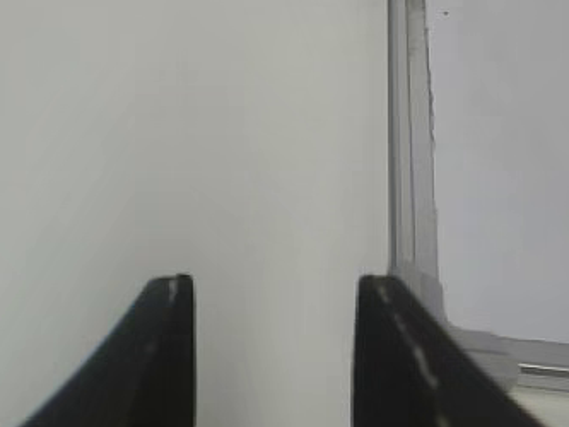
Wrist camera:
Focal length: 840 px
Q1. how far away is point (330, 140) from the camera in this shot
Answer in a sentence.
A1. It's 42.5 cm away.

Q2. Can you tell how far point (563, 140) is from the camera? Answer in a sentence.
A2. It's roughly 42.8 cm from the lens.

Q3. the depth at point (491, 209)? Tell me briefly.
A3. Somewhere near 40.5 cm.

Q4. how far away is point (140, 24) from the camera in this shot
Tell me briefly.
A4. Approximately 46.3 cm.

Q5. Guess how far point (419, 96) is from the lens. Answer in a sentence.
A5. I'd estimate 43.9 cm.

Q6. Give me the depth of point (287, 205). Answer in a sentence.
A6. Point (287, 205) sits about 40.5 cm away.

